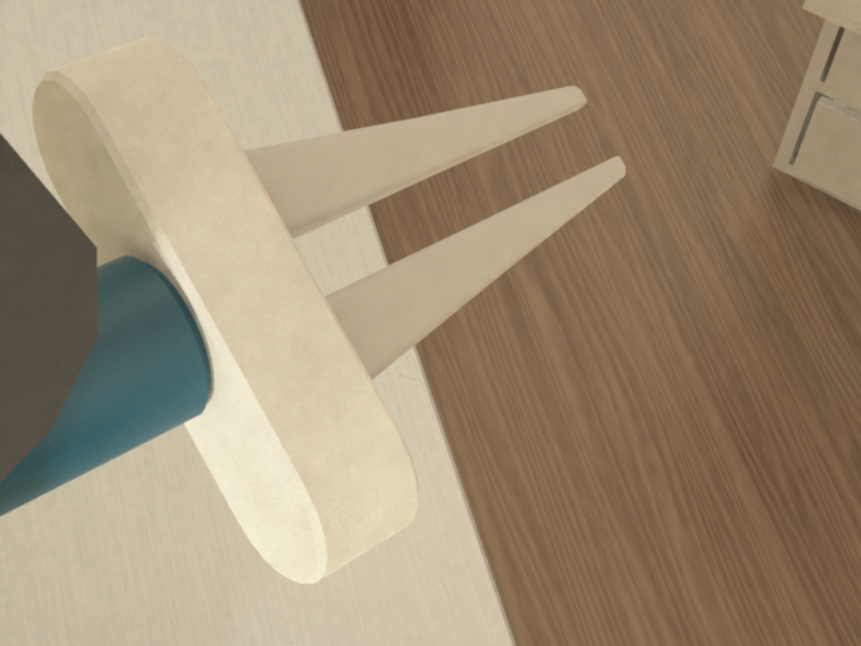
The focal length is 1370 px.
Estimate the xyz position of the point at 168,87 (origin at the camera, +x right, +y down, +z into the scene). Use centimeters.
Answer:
(-6.5, -5.8, 33.8)

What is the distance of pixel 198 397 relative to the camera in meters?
0.33

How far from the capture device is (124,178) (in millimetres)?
327

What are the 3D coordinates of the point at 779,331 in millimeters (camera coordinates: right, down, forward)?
(418, 11, 1643)

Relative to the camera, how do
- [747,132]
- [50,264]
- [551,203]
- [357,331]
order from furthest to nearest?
[747,132] > [551,203] > [357,331] > [50,264]

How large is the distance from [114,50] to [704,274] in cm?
140.3

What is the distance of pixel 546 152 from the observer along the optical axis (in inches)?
70.25

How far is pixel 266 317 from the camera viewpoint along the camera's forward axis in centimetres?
33.1

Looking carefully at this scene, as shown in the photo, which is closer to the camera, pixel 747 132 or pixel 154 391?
pixel 154 391

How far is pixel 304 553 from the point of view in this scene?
1.096ft

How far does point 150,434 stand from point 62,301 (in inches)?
4.76

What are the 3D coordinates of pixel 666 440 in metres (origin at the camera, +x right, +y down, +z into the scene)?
(0.269, 0.134, 1.564)

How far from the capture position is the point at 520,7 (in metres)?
1.92

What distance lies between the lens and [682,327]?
1645mm

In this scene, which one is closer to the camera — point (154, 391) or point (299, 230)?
point (154, 391)

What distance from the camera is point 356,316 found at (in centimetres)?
35.9

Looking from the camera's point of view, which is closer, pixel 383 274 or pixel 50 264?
pixel 50 264

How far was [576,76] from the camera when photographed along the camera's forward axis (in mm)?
1855

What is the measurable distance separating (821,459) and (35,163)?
1.04 metres

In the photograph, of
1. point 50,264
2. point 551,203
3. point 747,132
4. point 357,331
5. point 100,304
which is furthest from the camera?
point 747,132

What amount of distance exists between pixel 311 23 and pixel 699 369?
73.1 cm

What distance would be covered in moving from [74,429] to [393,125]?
5.10 inches

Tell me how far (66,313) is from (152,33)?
66.9 centimetres
